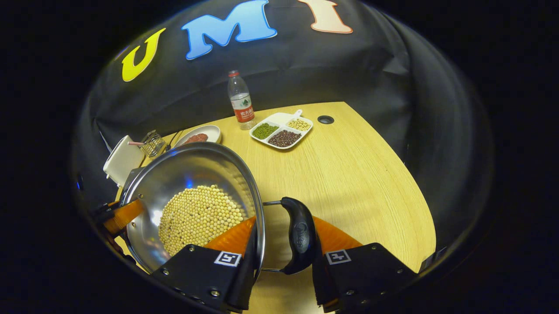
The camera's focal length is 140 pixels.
Q: Where along the depth axis is the spot at pixel <344, 174>, counting from the camera? [inches] No need to be exact. Answer in a sentence.
A: The depth at the spot at pixel <344, 174> is 11 inches.
Q: Given the spot at pixel <219, 154> and the spot at pixel <332, 141>, return the one closer to the camera. Answer in a sentence.
A: Weighing the spot at pixel <219, 154> against the spot at pixel <332, 141> for camera distance, the nearer is the spot at pixel <219, 154>.
Q: What distance separates the spot at pixel <368, 160> from the camera? [inches] No need to be exact. Answer in a sentence.
A: Relative to the camera, the spot at pixel <368, 160> sits at a depth of 11 inches.
Q: Looking at this photo, what's the depth of the spot at pixel <281, 214>? [inches] No need to be exact. Answer in a sentence.
A: The spot at pixel <281, 214> lies at roughly 9 inches from the camera.
